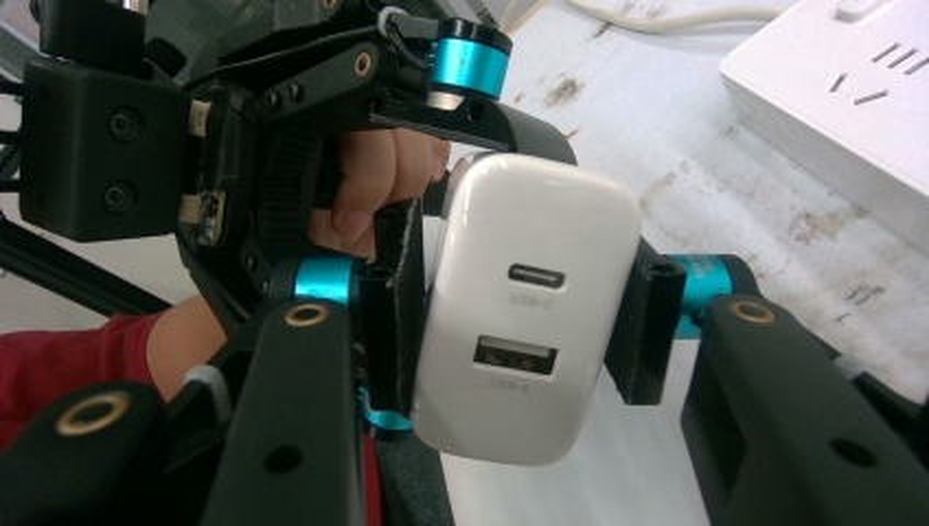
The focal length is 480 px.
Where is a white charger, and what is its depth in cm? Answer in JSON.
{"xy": [522, 299], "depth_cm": 9.1}
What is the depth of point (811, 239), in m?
0.16
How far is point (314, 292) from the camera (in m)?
0.09
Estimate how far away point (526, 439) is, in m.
0.10
